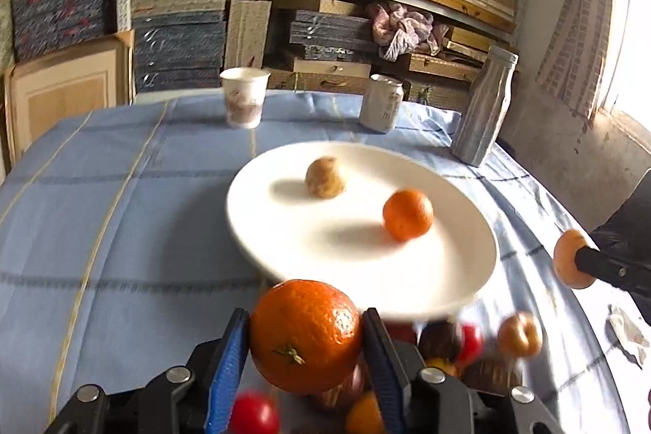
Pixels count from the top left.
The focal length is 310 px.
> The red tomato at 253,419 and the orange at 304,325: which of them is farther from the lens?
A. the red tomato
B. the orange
A
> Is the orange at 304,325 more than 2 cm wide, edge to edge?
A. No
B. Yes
B
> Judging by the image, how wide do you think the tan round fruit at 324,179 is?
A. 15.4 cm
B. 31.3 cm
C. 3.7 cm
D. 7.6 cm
C
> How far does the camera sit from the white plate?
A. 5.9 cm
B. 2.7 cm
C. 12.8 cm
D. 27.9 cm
D
